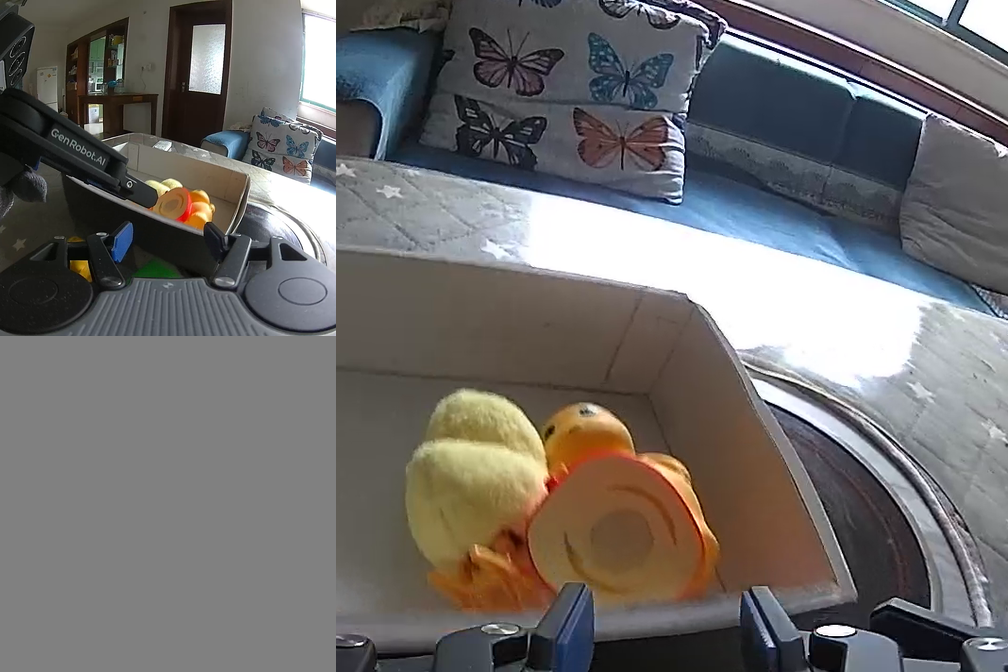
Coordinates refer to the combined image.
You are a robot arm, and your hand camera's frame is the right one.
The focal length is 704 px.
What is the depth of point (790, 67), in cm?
172.0
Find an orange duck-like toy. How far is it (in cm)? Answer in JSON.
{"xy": [624, 523], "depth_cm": 23.1}
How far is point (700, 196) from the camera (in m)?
1.636
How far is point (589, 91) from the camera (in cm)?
145.1
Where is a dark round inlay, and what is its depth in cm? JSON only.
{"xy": [862, 512], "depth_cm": 39.6}
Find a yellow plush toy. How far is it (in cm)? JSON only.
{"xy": [468, 477], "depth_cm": 22.9}
